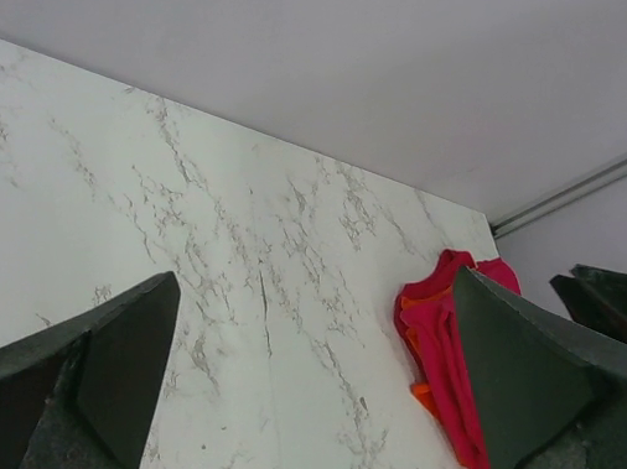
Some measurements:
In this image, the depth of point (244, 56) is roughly 48.2 cm.
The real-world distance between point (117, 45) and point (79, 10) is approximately 4.4 cm.
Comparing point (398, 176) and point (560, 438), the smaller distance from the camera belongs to point (560, 438).
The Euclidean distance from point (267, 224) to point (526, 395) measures 44.4 cm.
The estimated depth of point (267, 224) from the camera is 52.9 cm.
